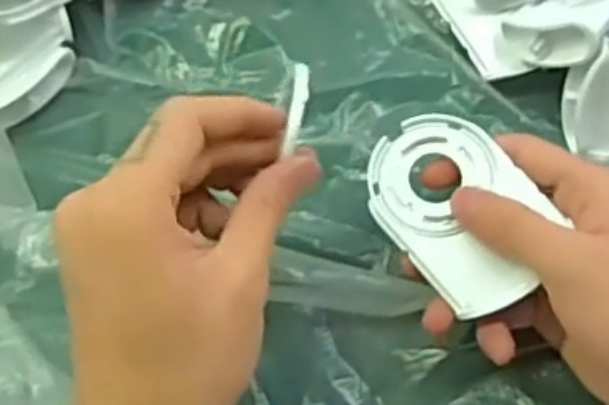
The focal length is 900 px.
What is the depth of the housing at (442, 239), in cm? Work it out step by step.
Edges: (400, 126), (538, 288)
Actual span ~ 8.4 cm
Span in the image = sqrt((538 - 400)**2 + (288 - 126)**2) = 213 px
Distance = focal length * actual span / span in the image = 900 * 8.4 / 213 = 35.5 cm
